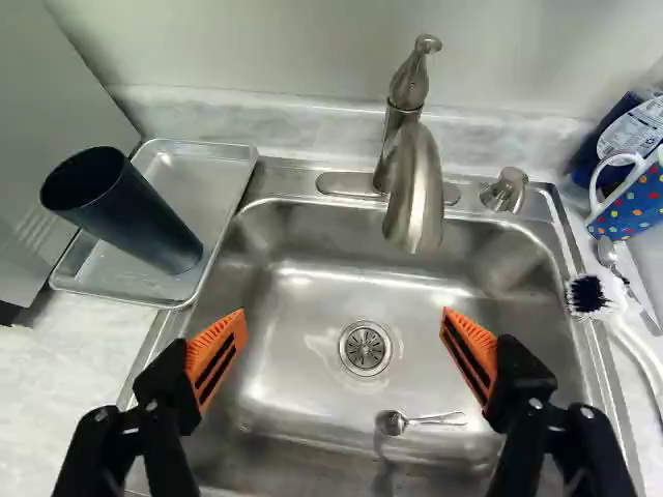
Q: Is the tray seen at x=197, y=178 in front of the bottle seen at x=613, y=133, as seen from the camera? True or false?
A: False
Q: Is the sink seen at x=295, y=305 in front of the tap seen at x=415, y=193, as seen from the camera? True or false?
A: False
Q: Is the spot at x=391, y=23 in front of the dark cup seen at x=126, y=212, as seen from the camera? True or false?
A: False
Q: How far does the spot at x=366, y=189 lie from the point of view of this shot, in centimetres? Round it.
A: ~44 centimetres
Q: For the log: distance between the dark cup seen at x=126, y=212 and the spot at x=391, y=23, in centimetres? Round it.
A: ~41 centimetres
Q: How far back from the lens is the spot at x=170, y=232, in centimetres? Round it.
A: ~32 centimetres
